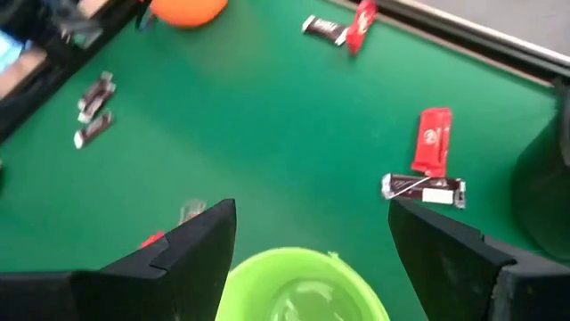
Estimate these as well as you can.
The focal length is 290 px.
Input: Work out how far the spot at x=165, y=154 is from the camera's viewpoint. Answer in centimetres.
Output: It's roughly 43.9 cm from the lens.
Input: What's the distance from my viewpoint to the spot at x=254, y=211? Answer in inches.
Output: Somewhere near 14.7 in.
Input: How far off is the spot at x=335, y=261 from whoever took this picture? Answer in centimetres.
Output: Around 22.3 cm.
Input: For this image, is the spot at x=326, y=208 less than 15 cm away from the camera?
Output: No
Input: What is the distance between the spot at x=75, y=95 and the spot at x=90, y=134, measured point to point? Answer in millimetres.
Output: Estimated: 112 mm.
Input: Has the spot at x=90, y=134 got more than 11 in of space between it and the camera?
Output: Yes
